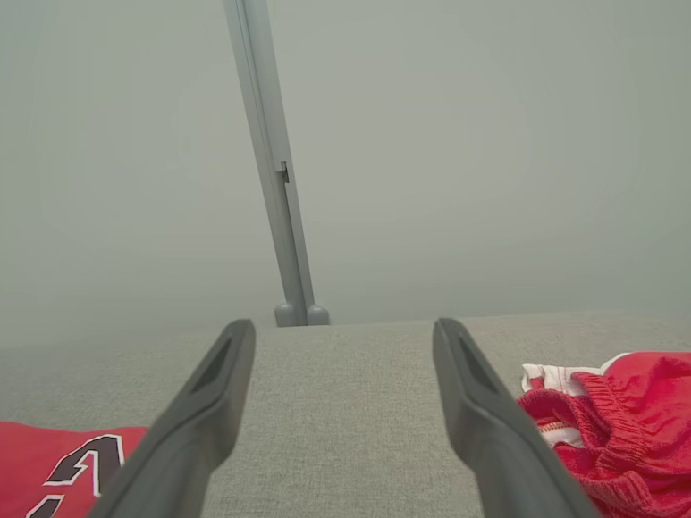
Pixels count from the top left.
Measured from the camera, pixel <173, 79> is 27.7 in away.
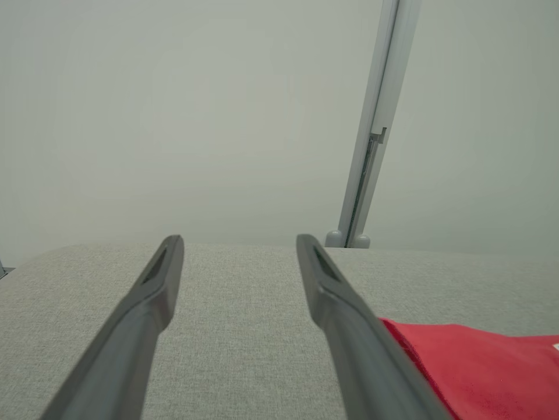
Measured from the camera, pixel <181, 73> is 23.4 in away.
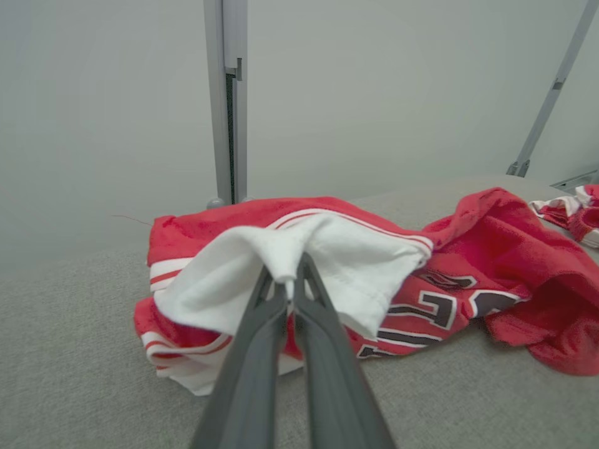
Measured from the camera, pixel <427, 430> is 6.4 in away.
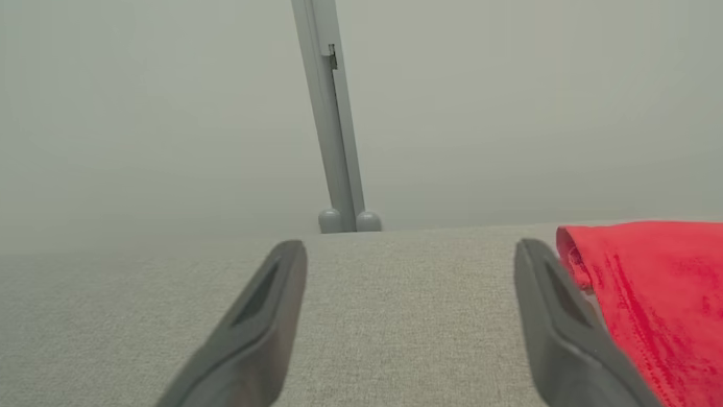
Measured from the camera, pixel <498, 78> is 27.8 in away.
